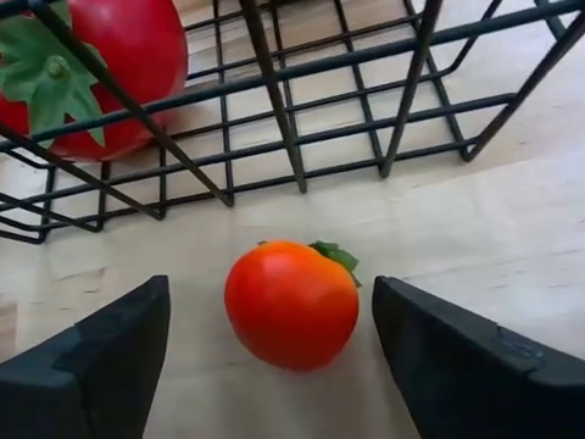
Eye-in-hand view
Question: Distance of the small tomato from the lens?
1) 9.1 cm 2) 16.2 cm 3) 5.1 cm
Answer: 1

